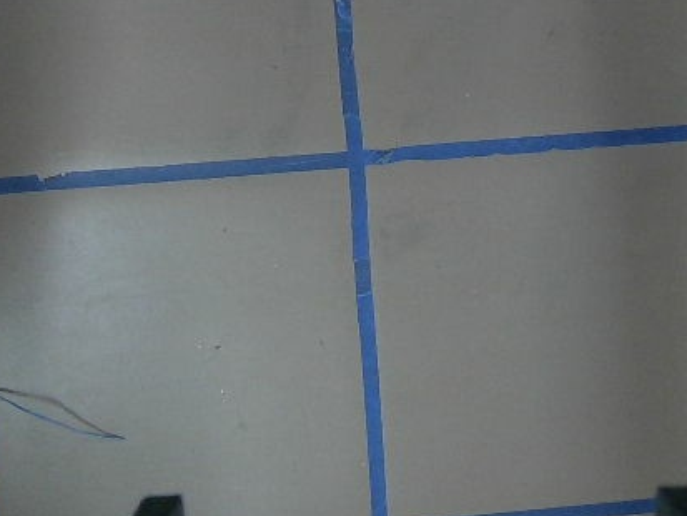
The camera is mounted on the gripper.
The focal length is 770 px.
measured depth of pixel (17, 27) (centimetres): 45.3
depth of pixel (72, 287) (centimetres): 47.7
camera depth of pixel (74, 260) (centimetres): 47.4
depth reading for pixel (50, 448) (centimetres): 49.1
